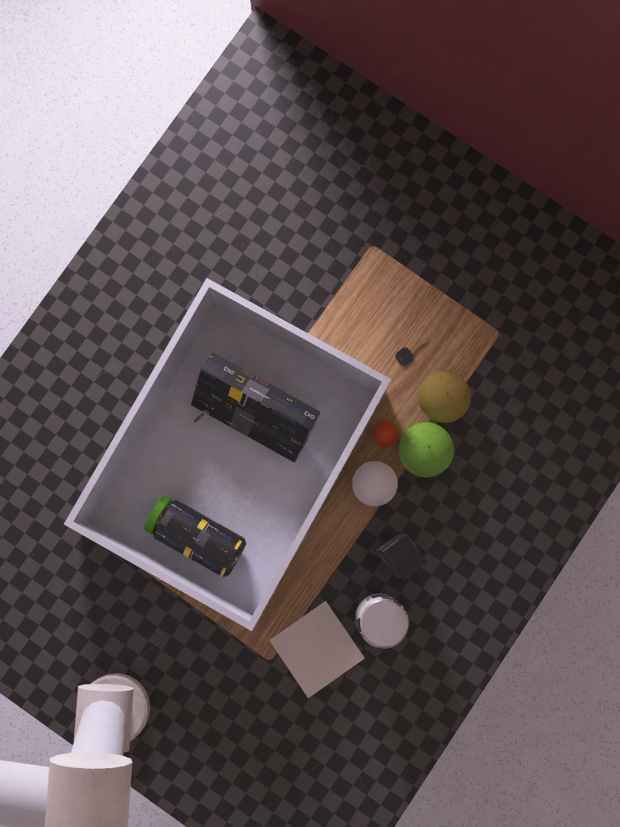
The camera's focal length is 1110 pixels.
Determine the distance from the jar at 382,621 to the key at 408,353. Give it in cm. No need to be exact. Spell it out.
Forty-one centimetres
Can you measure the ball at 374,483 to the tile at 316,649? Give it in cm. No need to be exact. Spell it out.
Twenty-six centimetres
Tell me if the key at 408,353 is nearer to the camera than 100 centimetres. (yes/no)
No
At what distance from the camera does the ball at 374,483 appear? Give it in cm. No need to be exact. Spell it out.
One hundred sixty centimetres
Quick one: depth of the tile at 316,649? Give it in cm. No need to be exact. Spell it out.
One hundred sixty-three centimetres
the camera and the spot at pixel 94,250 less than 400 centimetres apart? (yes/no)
Yes
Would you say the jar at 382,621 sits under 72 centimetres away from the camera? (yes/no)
No
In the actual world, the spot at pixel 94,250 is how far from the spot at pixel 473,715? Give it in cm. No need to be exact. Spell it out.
One hundred thirty-four centimetres
